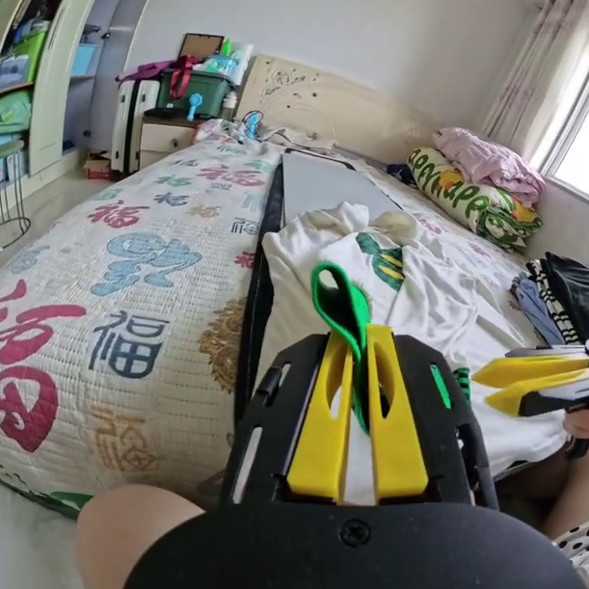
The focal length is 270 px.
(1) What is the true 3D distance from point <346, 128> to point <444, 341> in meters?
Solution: ~3.12 meters.
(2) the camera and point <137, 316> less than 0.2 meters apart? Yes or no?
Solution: No.
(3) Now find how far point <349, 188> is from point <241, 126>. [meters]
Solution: ~1.46 meters.
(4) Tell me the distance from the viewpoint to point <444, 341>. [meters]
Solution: ~0.52 meters.
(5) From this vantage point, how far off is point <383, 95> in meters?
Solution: ~2.61 meters.
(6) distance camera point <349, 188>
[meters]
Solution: ~1.46 meters.
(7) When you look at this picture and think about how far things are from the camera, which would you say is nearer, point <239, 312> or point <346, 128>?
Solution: Point <239, 312>.
